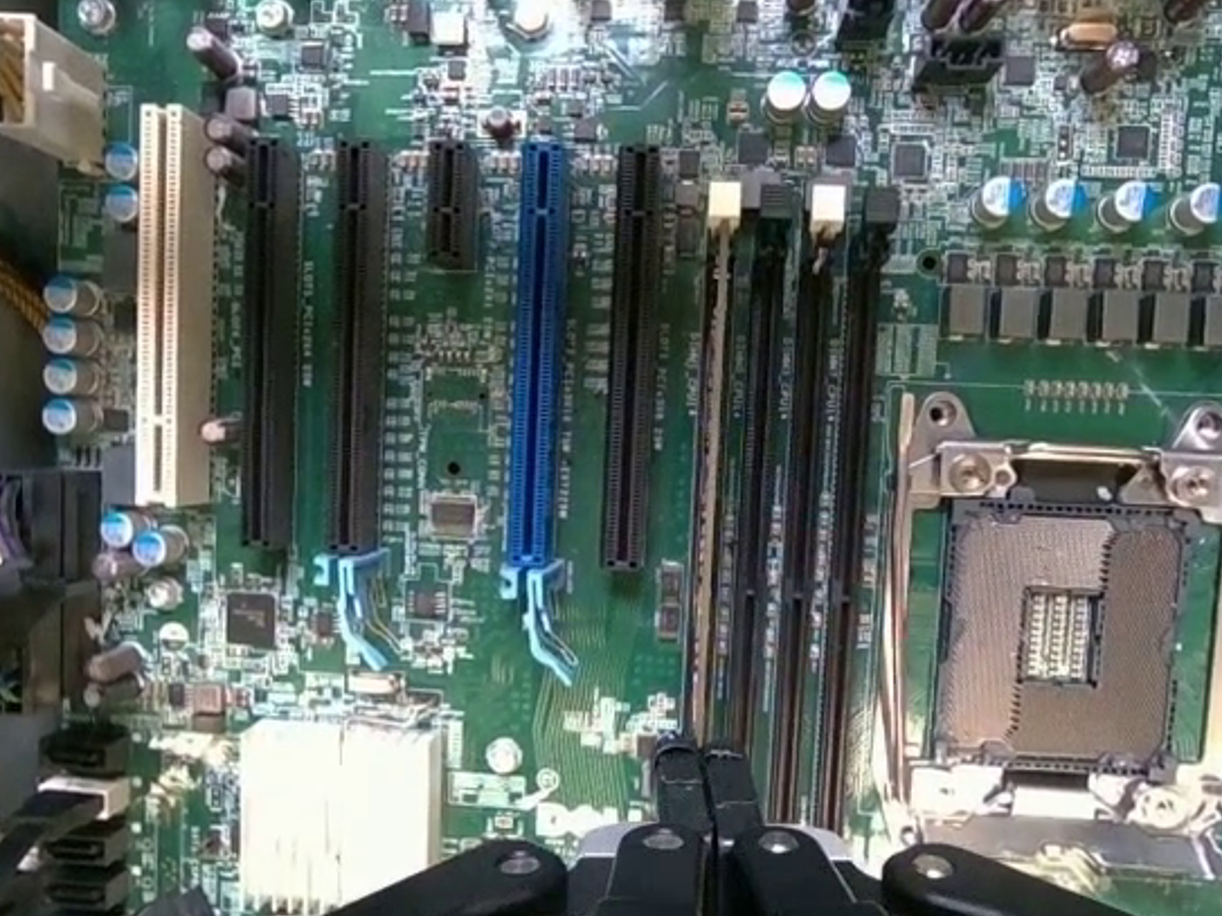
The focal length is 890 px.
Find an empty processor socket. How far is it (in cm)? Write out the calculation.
Pixel: (1061, 633)
Endpoints: (1052, 765), (1070, 507)
Size in the image = √((1070 - 1052)² + (765 - 507)²) = 259 px
Real size ≈ 5.7 cm
Depth = focal length · real size / size in the image = 890 · 5.7 / 259 = 19.6 cm
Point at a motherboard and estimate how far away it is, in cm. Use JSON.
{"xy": [462, 633], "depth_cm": 20.3}
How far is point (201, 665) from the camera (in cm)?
20.8
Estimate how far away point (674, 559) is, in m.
0.198
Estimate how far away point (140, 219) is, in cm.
18.6
